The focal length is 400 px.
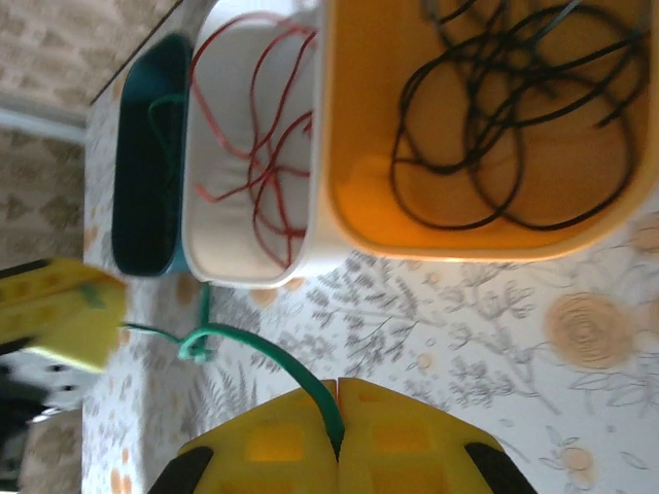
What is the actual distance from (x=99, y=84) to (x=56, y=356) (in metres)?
0.710

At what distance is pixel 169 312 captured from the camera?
492 millimetres

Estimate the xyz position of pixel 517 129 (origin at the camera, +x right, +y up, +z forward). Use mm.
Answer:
(103, 66, 223)

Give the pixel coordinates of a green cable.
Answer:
[194,349]

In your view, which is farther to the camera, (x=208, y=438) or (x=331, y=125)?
(x=331, y=125)

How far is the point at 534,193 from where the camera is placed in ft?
0.719

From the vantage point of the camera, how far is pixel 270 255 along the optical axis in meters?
0.364

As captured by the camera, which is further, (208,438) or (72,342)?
(72,342)

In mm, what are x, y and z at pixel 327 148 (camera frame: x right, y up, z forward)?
(-3, 59, 241)

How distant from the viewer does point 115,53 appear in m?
0.635

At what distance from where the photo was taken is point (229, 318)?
409 millimetres

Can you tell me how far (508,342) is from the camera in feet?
0.747

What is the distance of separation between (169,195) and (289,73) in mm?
230

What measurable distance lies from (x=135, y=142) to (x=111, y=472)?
0.472 metres

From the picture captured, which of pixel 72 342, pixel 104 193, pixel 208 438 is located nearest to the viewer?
pixel 208 438

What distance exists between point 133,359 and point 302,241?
36.4 cm

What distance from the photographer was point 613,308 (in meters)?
0.196

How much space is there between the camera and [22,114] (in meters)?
0.734
